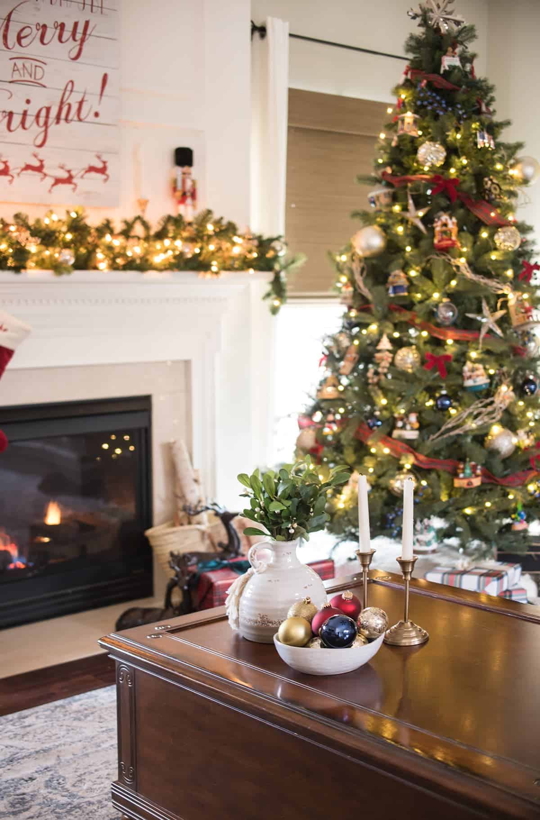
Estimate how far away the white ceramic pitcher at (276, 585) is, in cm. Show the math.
Endpoints: (271, 540), (271, 643)
Actual size ~ 22.5 cm
Apparent size = 643 - 540 = 103 px
Focal length ~ 890 px
Depth = focal length * actual size / apparent size = 890 * 22.5 / 103 = 194.4 cm
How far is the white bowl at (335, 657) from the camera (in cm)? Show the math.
Endpoints: (273, 642), (382, 643)
Actual size ~ 21.3 cm
Apparent size = sqrt((382 - 273)**2 + (643 - 642)**2) = 109 px
Depth = focal length * actual size / apparent size = 890 * 21.3 / 109 = 173.9 cm
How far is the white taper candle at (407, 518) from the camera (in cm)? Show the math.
Endpoints: (408, 476), (407, 560)
Actual size ~ 17.5 cm
Apparent size = sqrt((408 - 407)**2 + (560 - 476)**2) = 84 px
Depth = focal length * actual size / apparent size = 890 * 17.5 / 84 = 185.4 cm
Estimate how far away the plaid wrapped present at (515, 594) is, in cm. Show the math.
Endpoints: (499, 593), (528, 601)
Actual size ~ 11.7 cm
Apparent size = sqrt((528 - 499)**2 + (601 - 593)**2) = 30 px
Depth = focal length * actual size / apparent size = 890 * 11.7 / 30 = 347.1 cm
